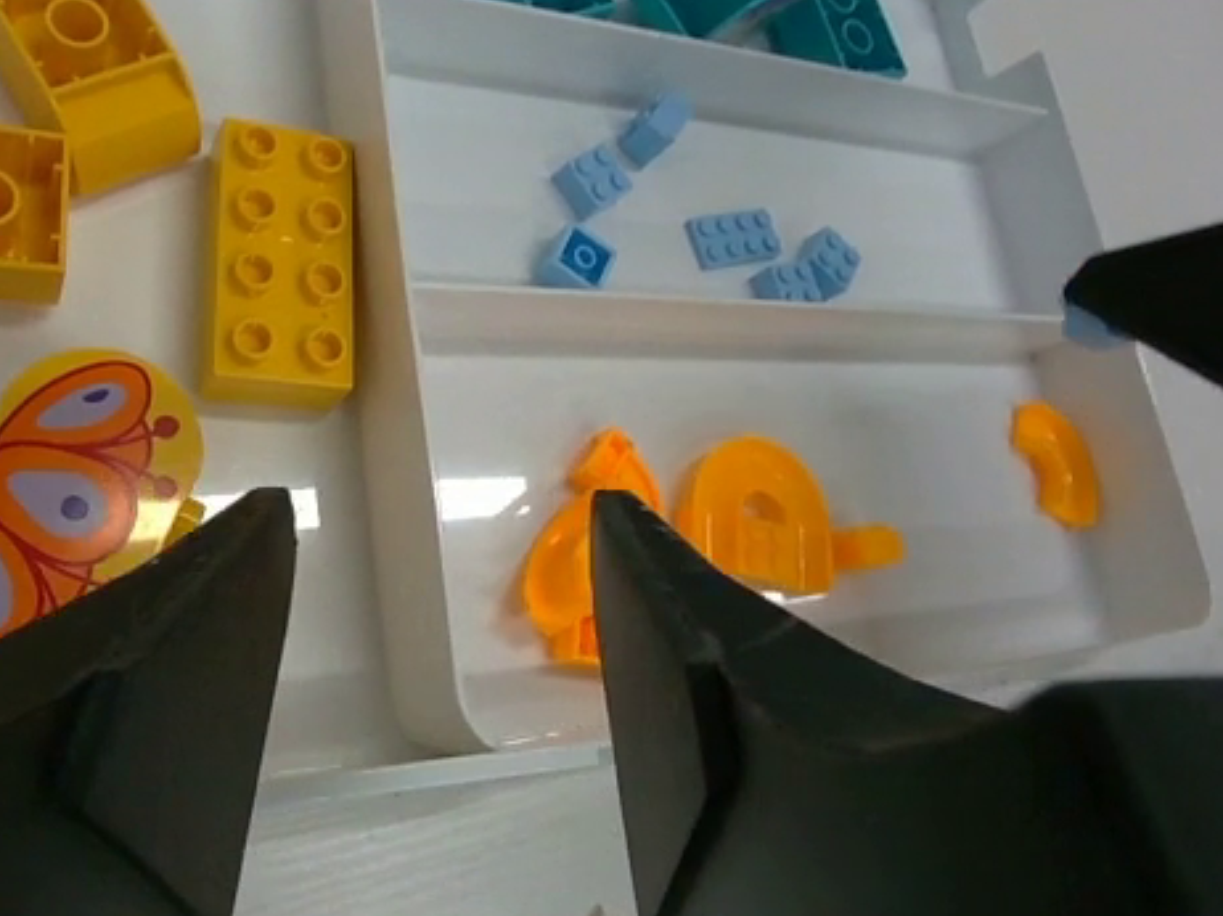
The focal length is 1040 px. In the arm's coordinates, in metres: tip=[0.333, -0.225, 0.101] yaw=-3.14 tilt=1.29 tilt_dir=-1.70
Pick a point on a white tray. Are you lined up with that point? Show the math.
White tray: pixel (456, 93)
Where the gripper would land, going straight down: (291, 611)
Error right in the picture ≈ 0.036 m
Error up in the picture ≈ 0.145 m
Picture right, in the arm's axes = (cos(yaw), sin(yaw)) = (cos(-3.14), sin(-3.14)) = (-1.000, -0.002)
Picture up, in the arm's axes = (-sin(yaw), cos(yaw)) = (0.002, -1.000)
Move = error right × picture right + error up × picture up = 0.036 × (-1.000, -0.002) + 0.145 × (0.002, -1.000) = (-0.036, -0.145) m
Goal = tip + move = (0.333, -0.225) + (-0.036, -0.145) = (0.297, -0.370) m
Distance to move = √((-0.036)² + (-0.145)²) = 0.149 m
Lined up (within 0.02 m)? 0.149 ≥ 0.02, so no
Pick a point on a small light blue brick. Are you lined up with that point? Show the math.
Small light blue brick: pixel (575, 263)
Where the gripper would land, going straight down: (291, 611)
Error right in the picture ≈ 0.068 m
Error up in the picture ≈ 0.095 m
Picture right, in the arm's axes = (cos(yaw), sin(yaw)) = (cos(-3.14), sin(-3.14)) = (-1.000, -0.002)
Picture up, in the arm's axes = (-sin(yaw), cos(yaw)) = (0.002, -1.000)
Move = error right × picture right + error up × picture up = 0.068 × (-1.000, -0.002) + 0.095 × (0.002, -1.000) = (-0.068, -0.095) m
Goal = tip + move = (0.333, -0.225) + (-0.068, -0.095) = (0.265, -0.320) m
Distance to move = √((-0.068)² + (-0.095)²) = 0.117 m
Lined up (within 0.02 m)? 0.117 ≥ 0.02, so no
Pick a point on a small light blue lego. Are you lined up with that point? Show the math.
Small light blue lego: pixel (729, 239)
Where the gripper would land, going straight down: (291, 611)
Error right in the picture ≈ 0.126 m
Error up in the picture ≈ 0.120 m
Picture right, in the arm's axes = (cos(yaw), sin(yaw)) = (cos(-3.14), sin(-3.14)) = (-1.000, -0.002)
Picture up, in the arm's axes = (-sin(yaw), cos(yaw)) = (0.002, -1.000)
Move = error right × picture right + error up × picture up = 0.126 × (-1.000, -0.002) + 0.120 × (0.002, -1.000) = (-0.126, -0.120) m
Goal = tip + move = (0.333, -0.225) + (-0.126, -0.120) = (0.207, -0.345) m
Distance to move = √((-0.126)² + (-0.120)²) = 0.174 m
Lined up (within 0.02 m)? 0.174 ≥ 0.02, so no
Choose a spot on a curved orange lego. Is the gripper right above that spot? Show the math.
Curved orange lego: pixel (1052, 443)
Where the gripper would land, going straight down: (291, 611)
Error right in the picture ≈ 0.256 m
Error up in the picture ≈ 0.072 m
Picture right, in the arm's axes = (cos(yaw), sin(yaw)) = (cos(-3.14), sin(-3.14)) = (-1.000, -0.002)
Picture up, in the arm's axes = (-sin(yaw), cos(yaw)) = (0.002, -1.000)
Move = error right × picture right + error up × picture up = 0.256 × (-1.000, -0.002) + 0.072 × (0.002, -1.000) = (-0.256, -0.073) m
Goal = tip + move = (0.333, -0.225) + (-0.256, -0.073) = (0.077, -0.298) m
Distance to move = √((-0.256)² + (-0.073)²) = 0.266 m
Lined up (within 0.02 m)? 0.266 ≥ 0.02, so no
